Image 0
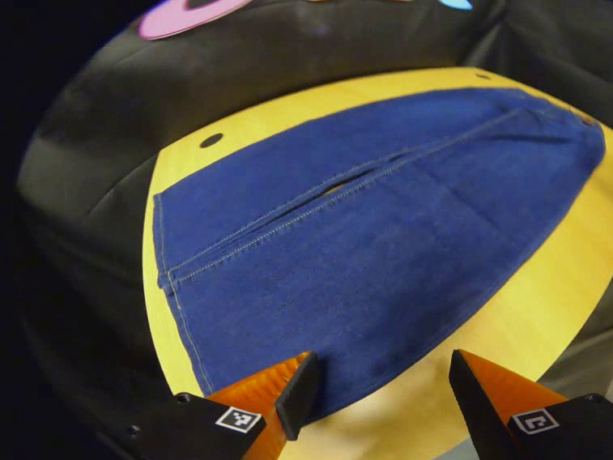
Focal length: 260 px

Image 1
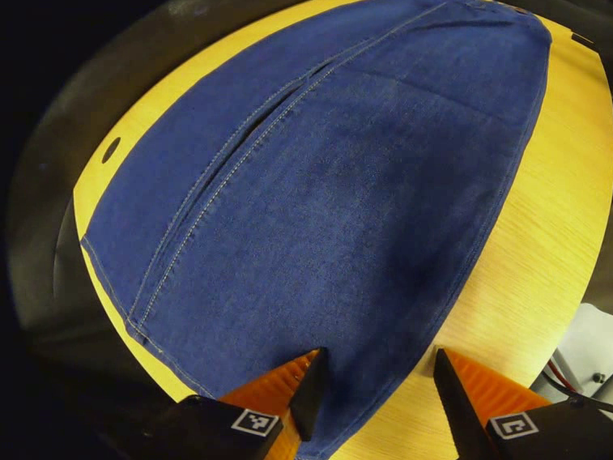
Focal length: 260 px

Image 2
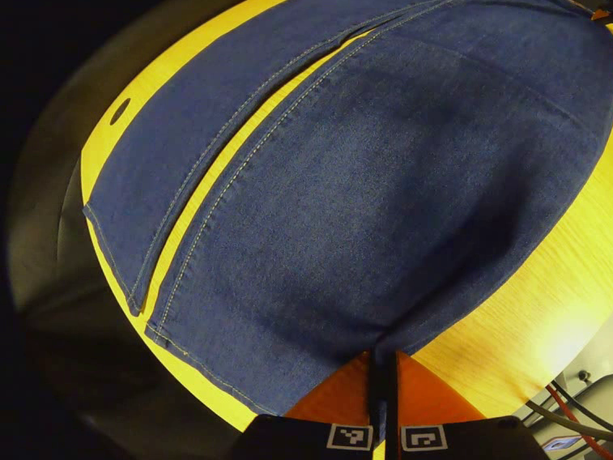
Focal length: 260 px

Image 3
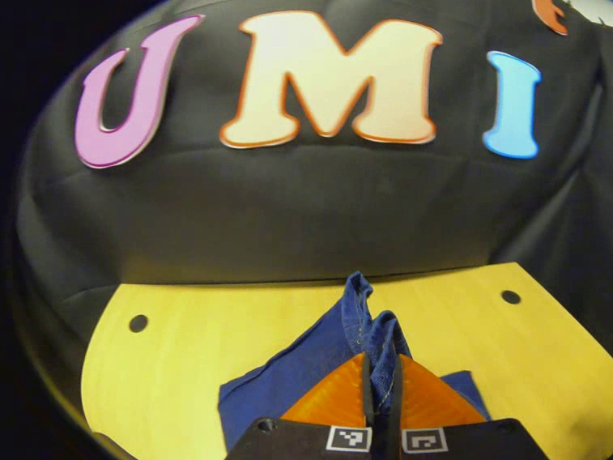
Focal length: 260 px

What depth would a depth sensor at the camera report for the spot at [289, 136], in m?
0.370 m

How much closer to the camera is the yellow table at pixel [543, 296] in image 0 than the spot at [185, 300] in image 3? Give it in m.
0.421 m

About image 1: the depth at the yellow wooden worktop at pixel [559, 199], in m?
0.106 m

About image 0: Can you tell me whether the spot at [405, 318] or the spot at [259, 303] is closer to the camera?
the spot at [405, 318]

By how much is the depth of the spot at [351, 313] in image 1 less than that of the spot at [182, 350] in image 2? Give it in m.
0.038 m

